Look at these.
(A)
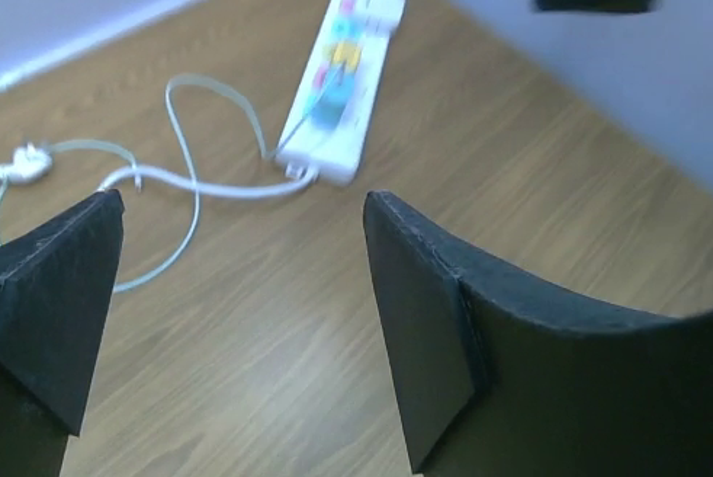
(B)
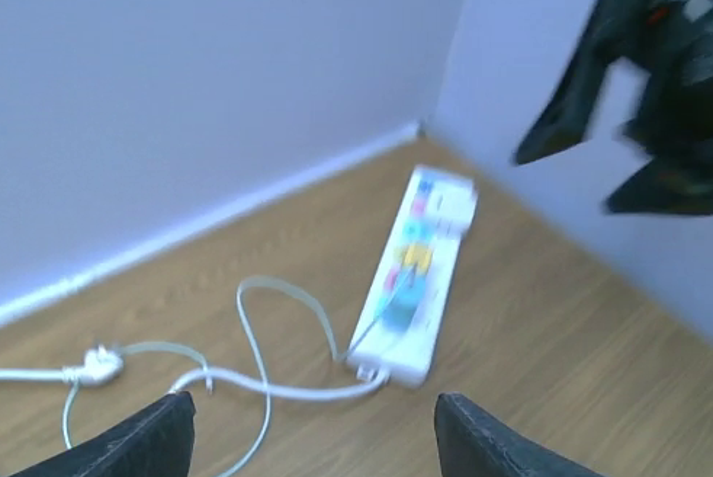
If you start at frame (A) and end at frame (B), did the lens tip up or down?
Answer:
up
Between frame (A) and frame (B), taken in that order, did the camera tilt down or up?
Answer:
up
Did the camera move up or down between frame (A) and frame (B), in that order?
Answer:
up
